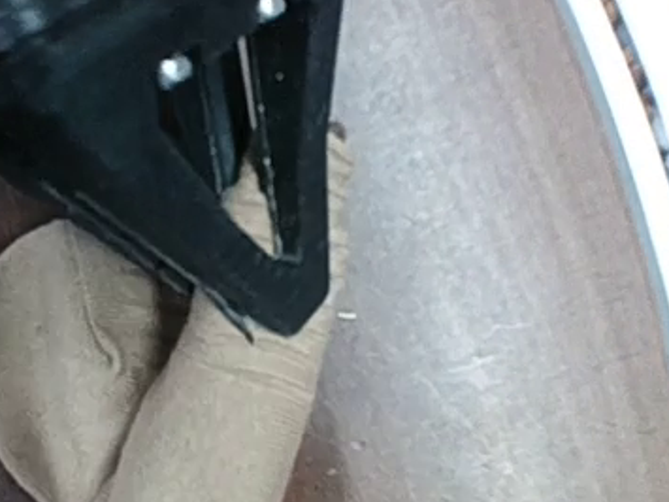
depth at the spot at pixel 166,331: 141 mm
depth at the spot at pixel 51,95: 65 mm
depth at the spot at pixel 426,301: 154 mm
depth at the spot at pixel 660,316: 162 mm
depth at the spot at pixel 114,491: 117 mm
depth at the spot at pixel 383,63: 159 mm
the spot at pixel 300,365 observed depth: 126 mm
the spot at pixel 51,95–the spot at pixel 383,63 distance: 109 mm
